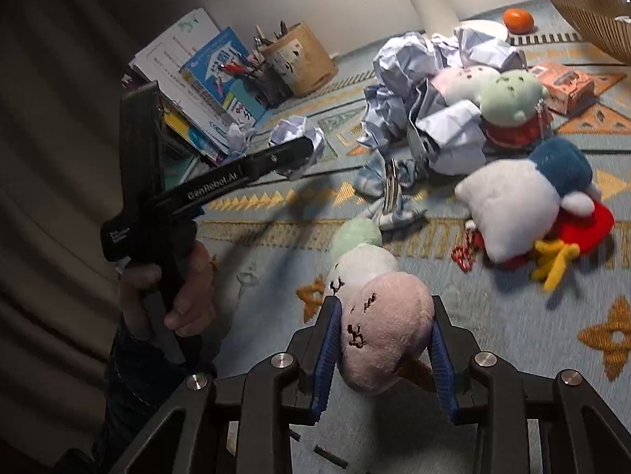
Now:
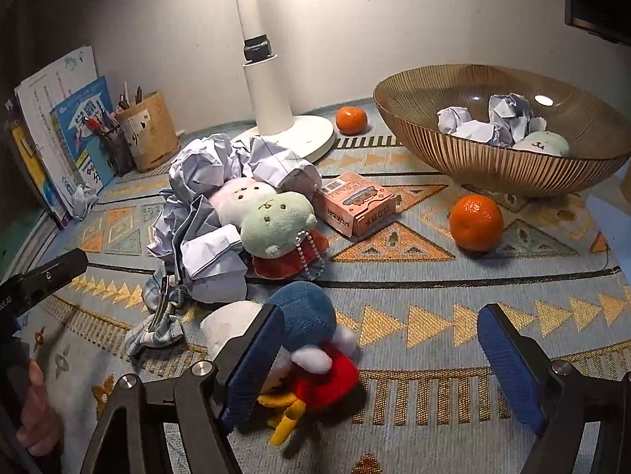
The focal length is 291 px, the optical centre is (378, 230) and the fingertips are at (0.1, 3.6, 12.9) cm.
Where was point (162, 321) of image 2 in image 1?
[397, 202]
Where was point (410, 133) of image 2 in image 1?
[596, 24]
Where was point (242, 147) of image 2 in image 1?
[441, 42]
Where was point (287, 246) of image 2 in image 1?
[529, 113]
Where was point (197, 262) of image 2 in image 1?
[444, 133]
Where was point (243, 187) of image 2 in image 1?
[463, 70]
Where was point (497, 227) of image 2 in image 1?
out of view
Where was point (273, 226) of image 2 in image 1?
[517, 94]
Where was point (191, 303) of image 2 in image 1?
[421, 183]
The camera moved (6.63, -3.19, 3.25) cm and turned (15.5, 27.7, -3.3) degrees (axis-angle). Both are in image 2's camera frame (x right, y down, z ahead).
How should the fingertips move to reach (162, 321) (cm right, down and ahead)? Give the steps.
Same point in image 1: (397, 202)
Lens distortion: too large to triangulate
Depth ≈ 15.4 cm
Right of the camera ≈ -15.1 cm
Down from the camera ≈ 6.4 cm
Offset = (right, down, depth) - fingertips = (-15.1, 6.4, 15.4) - (0.1, 3.6, 12.9) = (-15.2, 2.8, 2.5) cm
Is that point where the fingertips would close? no
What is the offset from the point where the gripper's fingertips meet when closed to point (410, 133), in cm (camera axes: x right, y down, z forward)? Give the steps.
Same point in image 1: (596, 24)
Lens distortion: too large to triangulate
Depth ≈ 20.5 cm
Right of the camera ≈ 2.3 cm
Down from the camera ≈ -7.1 cm
Offset = (right, down, depth) - fingertips = (2.3, -7.1, 20.5) - (0.1, 3.6, 12.9) = (2.2, -10.7, 7.6) cm
Is that point where the fingertips would close? no
